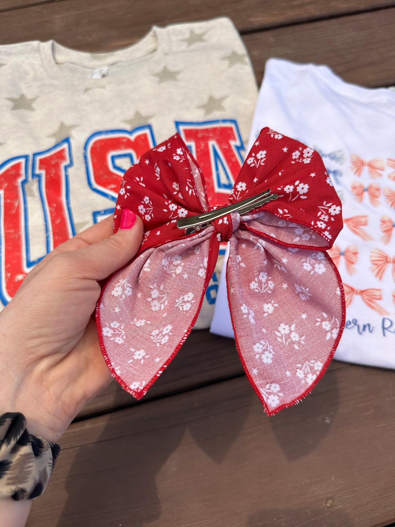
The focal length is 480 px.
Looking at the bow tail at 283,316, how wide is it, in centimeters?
Around 6.6 cm.

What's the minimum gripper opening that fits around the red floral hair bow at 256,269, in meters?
Around 0.164 m.

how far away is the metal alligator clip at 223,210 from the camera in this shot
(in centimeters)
Around 27.2 cm.

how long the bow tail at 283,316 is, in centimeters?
Around 9.4 cm.

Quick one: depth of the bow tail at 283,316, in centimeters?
Around 28.0 cm.

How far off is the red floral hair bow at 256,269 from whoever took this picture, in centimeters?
Around 28.0 cm.

